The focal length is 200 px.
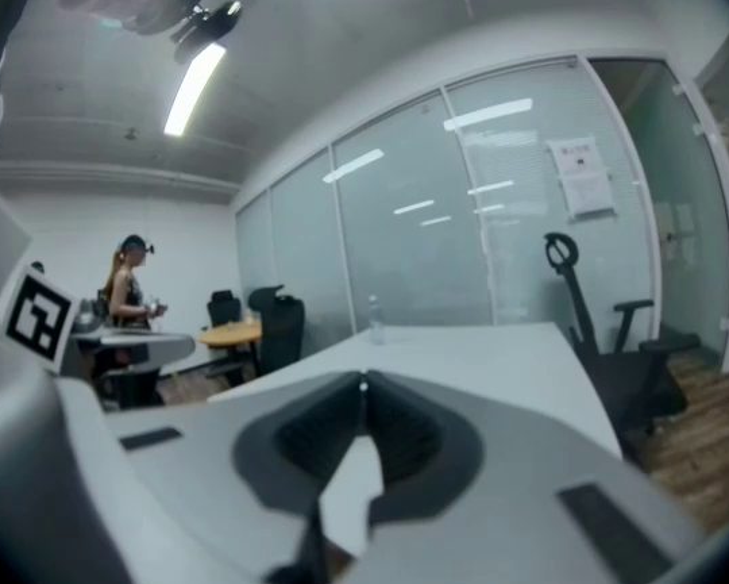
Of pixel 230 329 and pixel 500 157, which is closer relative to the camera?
pixel 500 157

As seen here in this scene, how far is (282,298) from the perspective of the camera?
112.1 cm

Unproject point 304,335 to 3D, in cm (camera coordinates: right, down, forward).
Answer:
(-66.0, 49.0, 217.0)

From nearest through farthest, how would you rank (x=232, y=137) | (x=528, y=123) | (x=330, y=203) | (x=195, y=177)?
(x=528, y=123) < (x=330, y=203) < (x=195, y=177) < (x=232, y=137)

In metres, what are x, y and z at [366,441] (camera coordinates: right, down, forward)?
(0.004, 0.308, 0.371)

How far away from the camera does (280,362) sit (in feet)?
3.567

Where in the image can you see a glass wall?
(466, 216)

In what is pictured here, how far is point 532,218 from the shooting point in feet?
3.030

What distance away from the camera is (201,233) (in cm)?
263.2

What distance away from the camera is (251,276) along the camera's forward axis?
8.874 feet

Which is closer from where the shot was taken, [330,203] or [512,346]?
[512,346]

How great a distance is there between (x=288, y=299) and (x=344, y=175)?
47.37 inches

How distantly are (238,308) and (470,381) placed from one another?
323.9cm

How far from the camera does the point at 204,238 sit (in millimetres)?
2662

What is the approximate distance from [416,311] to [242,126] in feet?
11.700

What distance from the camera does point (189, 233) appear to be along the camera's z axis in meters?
2.504

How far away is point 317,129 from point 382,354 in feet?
7.222

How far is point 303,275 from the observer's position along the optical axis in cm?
204.6
